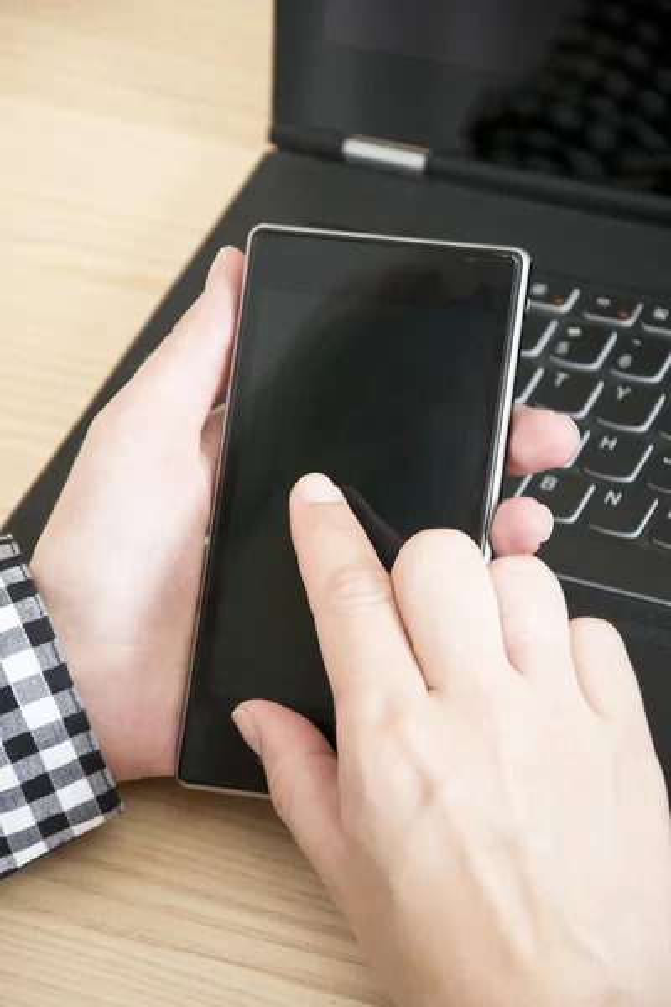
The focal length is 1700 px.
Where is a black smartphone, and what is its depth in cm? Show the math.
Location: (359, 422)
Edges: (193, 784), (430, 245)
Size in the image = sqrt((430 - 193)^2 + (784 - 245)^2) = 589 px
Real size ≈ 13.4 cm
Distance from the camera = focal length * real size / size in the image = 1700 * 13.4 / 589 = 38.7 cm
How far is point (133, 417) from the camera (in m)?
0.397
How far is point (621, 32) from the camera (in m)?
0.427
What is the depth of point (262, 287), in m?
0.400
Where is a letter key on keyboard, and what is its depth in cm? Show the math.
Location: (559, 494)
Edges: (522, 484), (586, 500)
Size in the image = sqrt((586 - 522)^2 + (500 - 484)^2) = 66 px
Real size ≈ 1.6 cm
Distance from the camera = focal length * real size / size in the image = 1700 * 1.6 / 66 = 41.2 cm
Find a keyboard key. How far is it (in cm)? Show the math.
Location: (614, 457)
Edges: (581, 459), (650, 455)
Size in the image = sqrt((650 - 581)^2 + (459 - 455)^2) = 69 px
Real size ≈ 1.7 cm
Distance from the camera = focal length * real size / size in the image = 1700 * 1.7 / 69 = 41.9 cm
